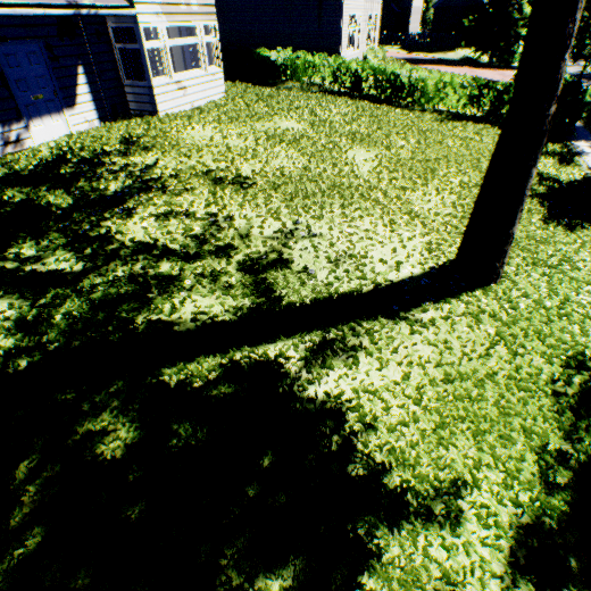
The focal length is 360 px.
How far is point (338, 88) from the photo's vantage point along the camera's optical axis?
1767 cm

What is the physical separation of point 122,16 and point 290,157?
566 cm

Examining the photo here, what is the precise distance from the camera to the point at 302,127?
40.3 ft

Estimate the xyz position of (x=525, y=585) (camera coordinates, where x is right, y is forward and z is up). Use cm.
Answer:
(197, 315, -247)

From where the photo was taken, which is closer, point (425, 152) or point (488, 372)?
point (488, 372)

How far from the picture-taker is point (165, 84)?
457 inches

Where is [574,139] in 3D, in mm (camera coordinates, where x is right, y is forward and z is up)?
(11688, 14484, 6561)

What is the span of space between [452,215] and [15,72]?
36.0 feet

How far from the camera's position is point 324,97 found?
16.4 m

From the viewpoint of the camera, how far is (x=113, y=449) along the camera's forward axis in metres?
3.57

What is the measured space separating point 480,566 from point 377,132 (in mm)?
12822

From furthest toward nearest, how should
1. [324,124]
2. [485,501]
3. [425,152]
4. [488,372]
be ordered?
[324,124]
[425,152]
[488,372]
[485,501]

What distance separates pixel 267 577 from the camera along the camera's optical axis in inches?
117

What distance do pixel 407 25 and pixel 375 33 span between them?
62.2ft

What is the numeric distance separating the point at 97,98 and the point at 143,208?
253 inches

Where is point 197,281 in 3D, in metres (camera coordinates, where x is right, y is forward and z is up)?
(-1.47, 5.54, 0.23)

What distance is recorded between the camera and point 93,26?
10186 millimetres

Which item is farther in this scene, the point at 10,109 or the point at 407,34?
the point at 407,34

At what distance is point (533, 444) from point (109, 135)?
38.0 feet

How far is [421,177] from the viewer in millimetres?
9823

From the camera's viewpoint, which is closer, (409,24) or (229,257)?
(229,257)

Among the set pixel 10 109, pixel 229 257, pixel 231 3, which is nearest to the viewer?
pixel 229 257

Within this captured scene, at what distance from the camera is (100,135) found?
33.0 feet
